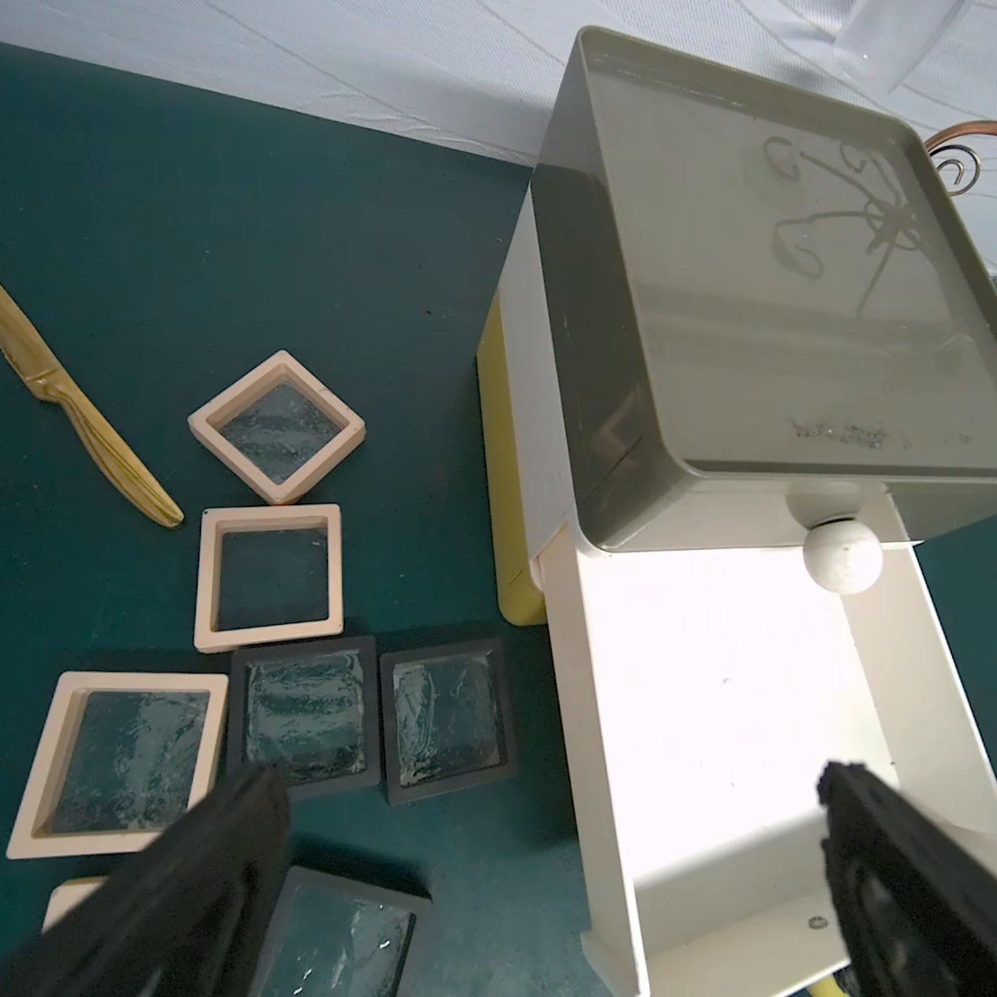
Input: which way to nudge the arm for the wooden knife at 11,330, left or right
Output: left
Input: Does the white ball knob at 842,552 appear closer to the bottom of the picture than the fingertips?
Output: no
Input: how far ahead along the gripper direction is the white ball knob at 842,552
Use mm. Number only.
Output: 115
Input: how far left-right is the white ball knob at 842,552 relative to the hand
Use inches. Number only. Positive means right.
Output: +4.2
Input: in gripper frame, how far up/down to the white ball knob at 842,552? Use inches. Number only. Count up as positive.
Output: -1.1
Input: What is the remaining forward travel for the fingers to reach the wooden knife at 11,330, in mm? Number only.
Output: 257
